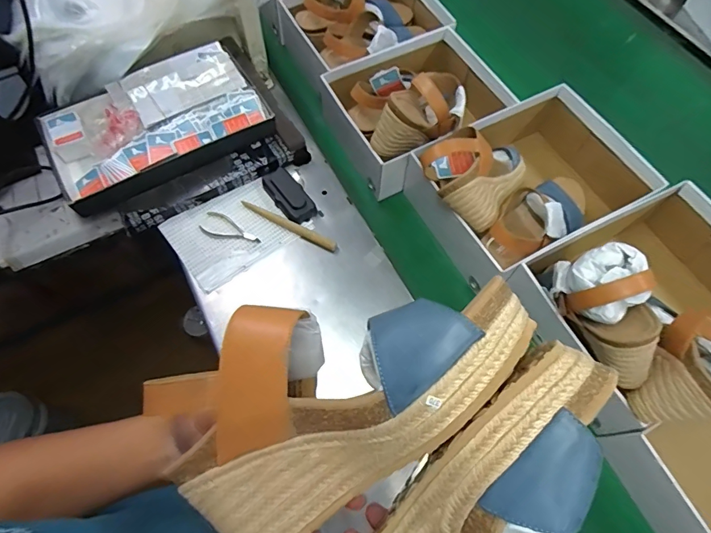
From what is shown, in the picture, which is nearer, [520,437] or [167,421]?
[520,437]

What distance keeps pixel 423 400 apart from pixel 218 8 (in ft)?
2.62

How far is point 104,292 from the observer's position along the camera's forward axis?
137.1cm

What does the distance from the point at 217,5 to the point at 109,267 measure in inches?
35.75

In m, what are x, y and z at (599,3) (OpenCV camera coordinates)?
(0.530, -0.573, 0.953)

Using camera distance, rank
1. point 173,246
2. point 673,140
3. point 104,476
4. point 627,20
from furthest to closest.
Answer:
point 627,20, point 673,140, point 173,246, point 104,476

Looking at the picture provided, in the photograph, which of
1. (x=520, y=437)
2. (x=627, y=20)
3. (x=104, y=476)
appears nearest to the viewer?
(x=520, y=437)

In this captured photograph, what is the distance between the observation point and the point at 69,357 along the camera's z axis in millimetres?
1414

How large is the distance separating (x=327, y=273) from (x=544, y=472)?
50.6 centimetres

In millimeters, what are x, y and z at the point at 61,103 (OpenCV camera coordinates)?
(-498, -275, 715)

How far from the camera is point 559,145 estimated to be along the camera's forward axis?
30.26 inches

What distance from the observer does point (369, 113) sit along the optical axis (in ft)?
2.38

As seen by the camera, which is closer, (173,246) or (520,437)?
(520,437)

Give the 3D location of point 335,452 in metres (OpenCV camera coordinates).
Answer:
(-0.012, 0.110, 0.255)

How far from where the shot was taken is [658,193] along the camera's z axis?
2.095 ft

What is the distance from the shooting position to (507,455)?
0.21 metres

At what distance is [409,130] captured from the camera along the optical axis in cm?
63.0

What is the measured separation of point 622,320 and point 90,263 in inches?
53.61

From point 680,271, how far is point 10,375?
178.1 cm

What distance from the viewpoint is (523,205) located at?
70.2 cm

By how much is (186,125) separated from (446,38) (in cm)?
49.1

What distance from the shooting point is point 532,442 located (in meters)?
0.21

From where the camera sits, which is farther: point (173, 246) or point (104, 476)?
point (173, 246)
